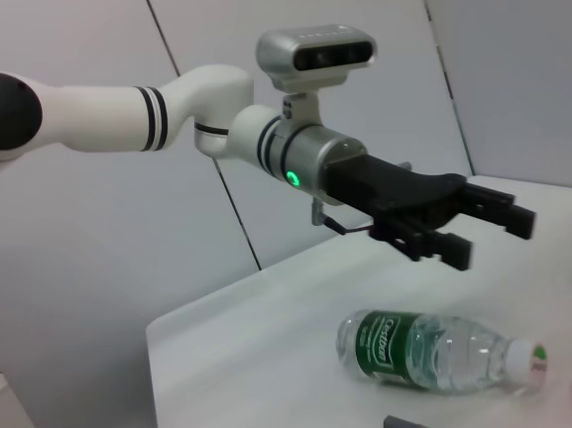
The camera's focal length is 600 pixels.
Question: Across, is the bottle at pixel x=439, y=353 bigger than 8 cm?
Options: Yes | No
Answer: No

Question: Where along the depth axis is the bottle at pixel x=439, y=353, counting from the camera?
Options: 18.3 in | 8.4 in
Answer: 18.3 in

